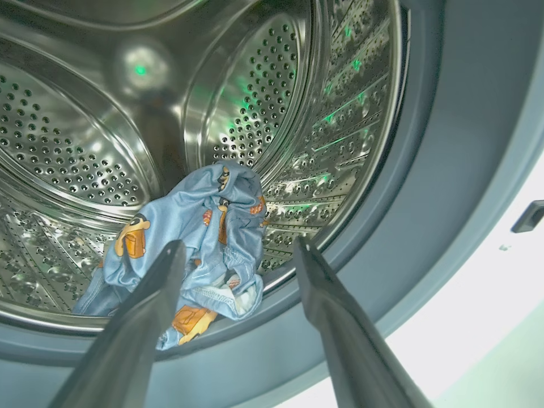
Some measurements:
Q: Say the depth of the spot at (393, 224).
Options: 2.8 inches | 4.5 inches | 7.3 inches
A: 7.3 inches
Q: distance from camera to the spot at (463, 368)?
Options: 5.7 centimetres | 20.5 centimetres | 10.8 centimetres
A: 20.5 centimetres
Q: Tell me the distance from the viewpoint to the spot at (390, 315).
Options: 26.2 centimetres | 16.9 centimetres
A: 16.9 centimetres
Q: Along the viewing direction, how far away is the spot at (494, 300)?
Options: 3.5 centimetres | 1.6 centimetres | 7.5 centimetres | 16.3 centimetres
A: 16.3 centimetres
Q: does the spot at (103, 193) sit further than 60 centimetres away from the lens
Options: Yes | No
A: No
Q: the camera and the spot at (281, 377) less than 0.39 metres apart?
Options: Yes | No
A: Yes
